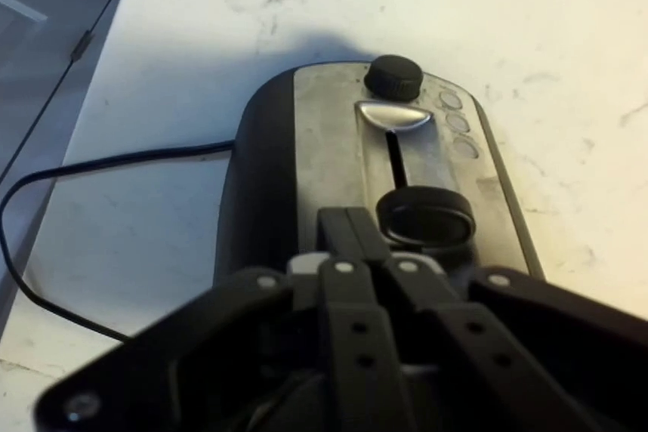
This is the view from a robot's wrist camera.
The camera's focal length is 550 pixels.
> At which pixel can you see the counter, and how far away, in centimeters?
column 629, row 112, 34 cm
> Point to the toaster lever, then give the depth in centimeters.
column 426, row 215, 22 cm
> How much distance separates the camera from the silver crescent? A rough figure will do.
28 cm
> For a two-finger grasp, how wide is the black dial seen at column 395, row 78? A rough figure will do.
3 cm
